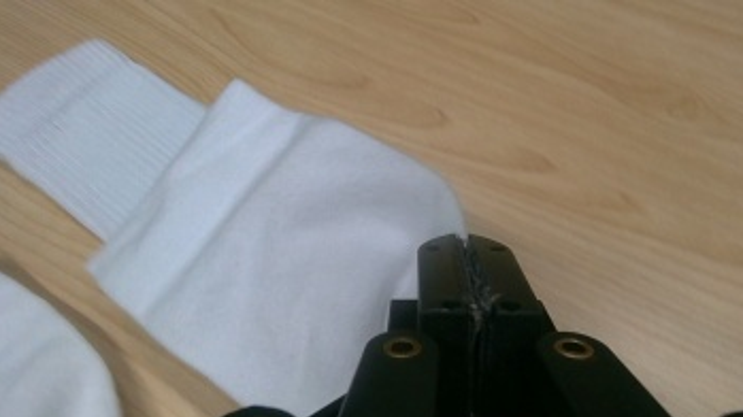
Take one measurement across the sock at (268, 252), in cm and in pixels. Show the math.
Real size ≈ 10.4 cm
Opposite edges: (187, 360), (359, 133)
Apparent size = √((359 − 187)² + (360 − 133)²) = 285 px
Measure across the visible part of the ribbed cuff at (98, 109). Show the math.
Real size ≈ 7.2 cm
Opposite edges: (38, 186), (134, 64)
Apparent size = √((134 − 38)² + (186 − 64)²) = 155 px
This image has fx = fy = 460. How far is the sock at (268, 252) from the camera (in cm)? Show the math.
Distance = focal length × real size ÷ apparent size = 460 × 10.4 ÷ 285 = 16.8 cm
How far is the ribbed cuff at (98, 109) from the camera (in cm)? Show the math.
Distance = focal length × real size ÷ apparent size = 460 × 7.2 ÷ 155 = 21.4 cm
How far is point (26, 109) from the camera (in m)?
0.210
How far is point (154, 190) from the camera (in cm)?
19.0
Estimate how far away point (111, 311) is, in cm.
17.0
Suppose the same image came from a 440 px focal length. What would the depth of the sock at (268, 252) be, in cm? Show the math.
Distance = focal length × real size ÷ apparent size = 440 × 10.4 ÷ 285 = 16.1 cm
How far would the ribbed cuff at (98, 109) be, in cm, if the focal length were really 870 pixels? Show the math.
Distance = focal length × real size ÷ apparent size = 870 × 7.2 ÷ 155 = 40.4 cm
